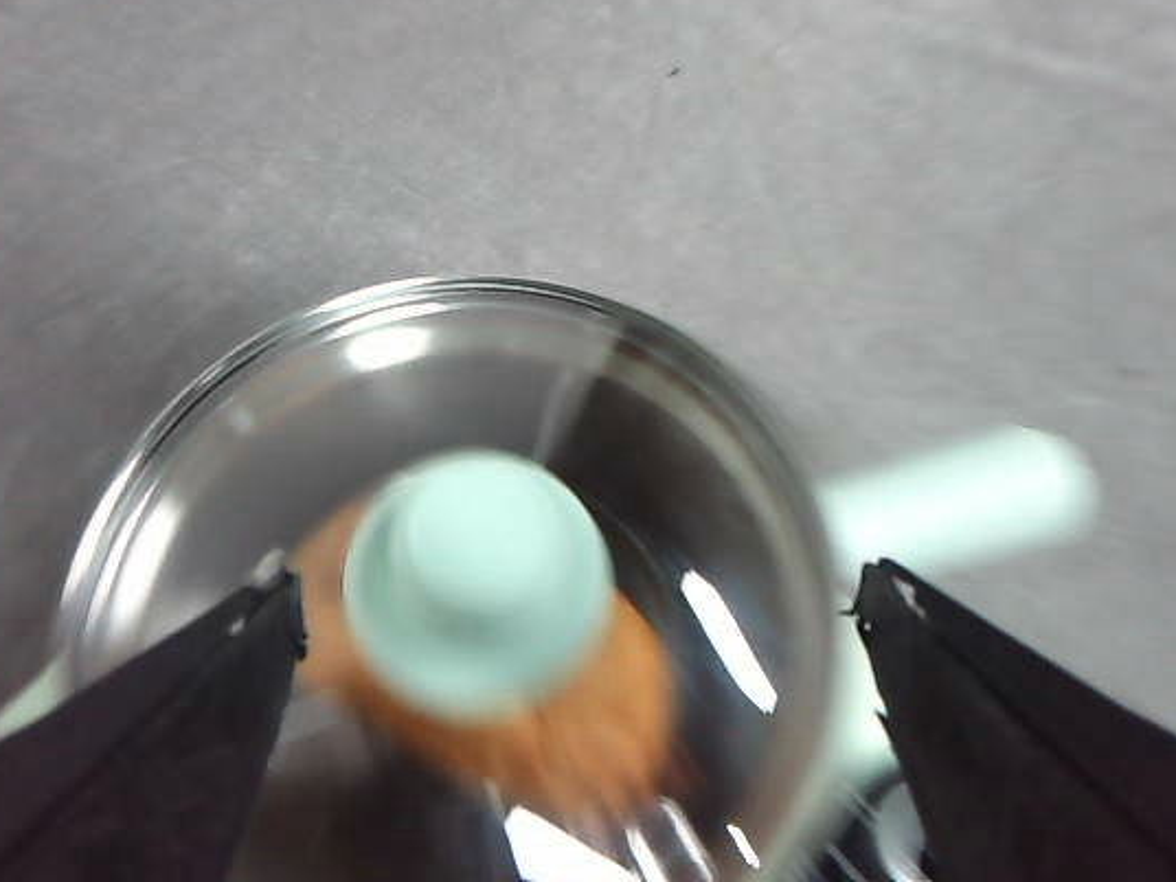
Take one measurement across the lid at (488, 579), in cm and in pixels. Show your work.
Real size ~ 15.9 cm
Edge pixels: (69, 577), (828, 582)
Apparent size = sqrt((828 - 69)**2 + (582 - 577)**2) = 759 px
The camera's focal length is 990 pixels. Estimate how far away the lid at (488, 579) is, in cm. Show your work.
Distance = focal length * real size / apparent size = 990 * 15.9 / 759 = 20.7 cm
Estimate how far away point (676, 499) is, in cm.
24.2
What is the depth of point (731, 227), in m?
0.440
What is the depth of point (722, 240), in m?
0.436
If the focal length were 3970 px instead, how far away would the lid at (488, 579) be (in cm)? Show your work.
Distance = focal length * real size / apparent size = 3970 * 15.9 / 759 = 83.2 cm
